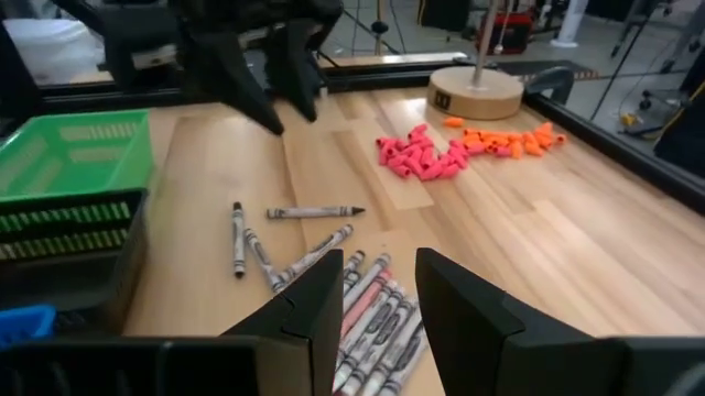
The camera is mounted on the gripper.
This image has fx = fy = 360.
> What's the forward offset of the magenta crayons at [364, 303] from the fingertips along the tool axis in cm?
~11.8 centimetres
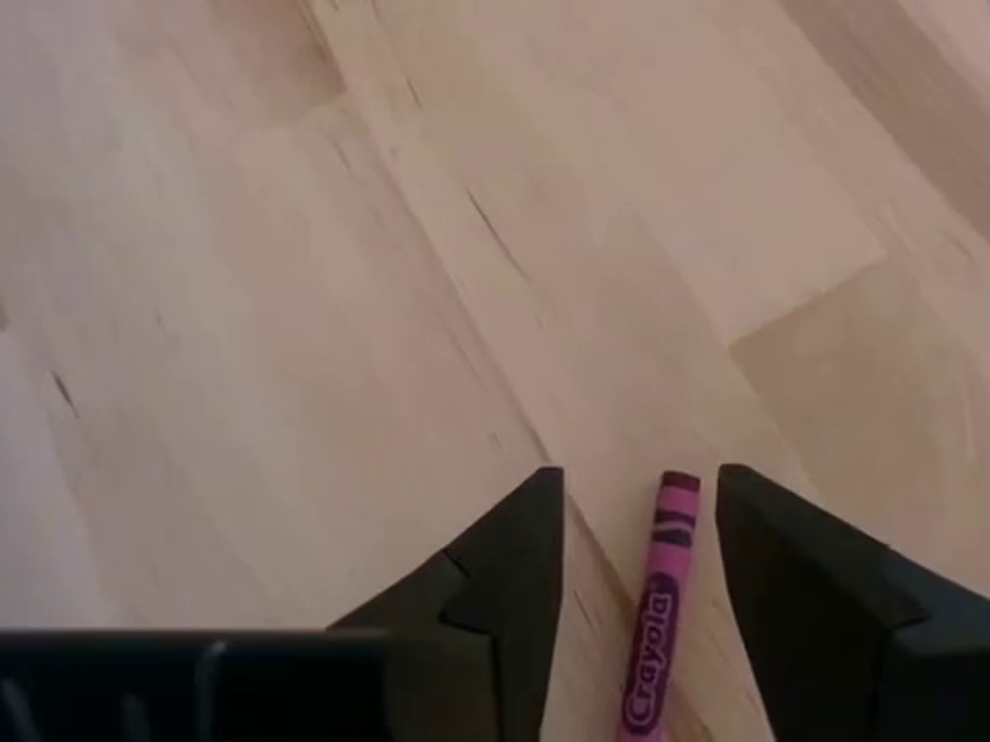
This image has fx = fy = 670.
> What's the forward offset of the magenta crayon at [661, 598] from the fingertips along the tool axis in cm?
~0.9 centimetres
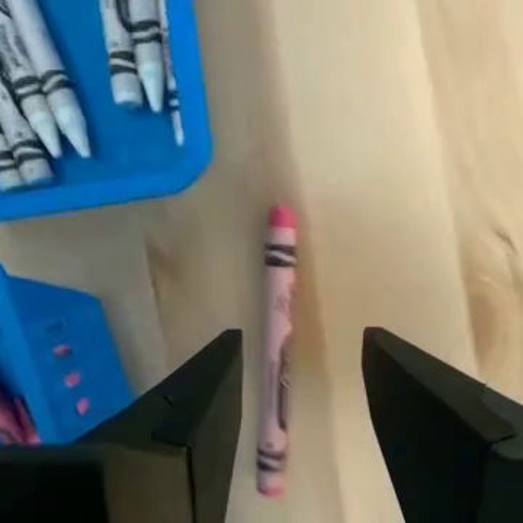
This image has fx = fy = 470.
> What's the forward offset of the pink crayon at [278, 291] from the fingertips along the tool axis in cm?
~3.0 centimetres
